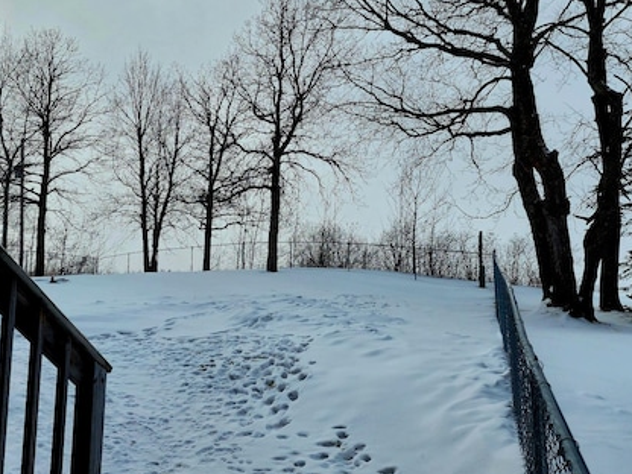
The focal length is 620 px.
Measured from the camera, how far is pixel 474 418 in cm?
605

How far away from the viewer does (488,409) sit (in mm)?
6210

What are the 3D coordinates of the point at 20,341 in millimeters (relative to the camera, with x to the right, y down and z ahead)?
(-4428, 1563, 8965)

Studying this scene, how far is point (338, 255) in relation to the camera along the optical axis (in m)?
32.1

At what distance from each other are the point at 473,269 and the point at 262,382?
74.6 ft

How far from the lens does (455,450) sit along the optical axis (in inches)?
215

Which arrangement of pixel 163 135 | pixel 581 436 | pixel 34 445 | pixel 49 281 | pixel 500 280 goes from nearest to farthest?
1. pixel 34 445
2. pixel 581 436
3. pixel 500 280
4. pixel 49 281
5. pixel 163 135

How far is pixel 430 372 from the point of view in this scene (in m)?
7.57

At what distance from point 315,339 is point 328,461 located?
4.25m

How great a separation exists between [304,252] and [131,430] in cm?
2621

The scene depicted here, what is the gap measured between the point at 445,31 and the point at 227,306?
321 inches

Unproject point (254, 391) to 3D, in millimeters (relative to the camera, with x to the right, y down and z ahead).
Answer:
(-791, 1945, 7877)

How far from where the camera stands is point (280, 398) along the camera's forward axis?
747 centimetres

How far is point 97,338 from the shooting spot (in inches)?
414

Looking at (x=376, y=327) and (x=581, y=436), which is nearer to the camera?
(x=581, y=436)

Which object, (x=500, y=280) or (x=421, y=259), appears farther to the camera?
(x=421, y=259)

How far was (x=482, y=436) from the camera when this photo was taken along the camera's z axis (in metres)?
5.57

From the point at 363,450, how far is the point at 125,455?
2.23 meters

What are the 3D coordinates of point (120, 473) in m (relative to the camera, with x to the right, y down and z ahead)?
(-1.71, 2.06, 5.36)

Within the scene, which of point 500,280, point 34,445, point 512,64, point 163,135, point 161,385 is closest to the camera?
point 34,445

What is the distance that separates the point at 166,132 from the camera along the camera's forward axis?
29.9 metres

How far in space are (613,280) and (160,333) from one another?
38.2ft

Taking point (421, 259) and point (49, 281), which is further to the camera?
point (421, 259)
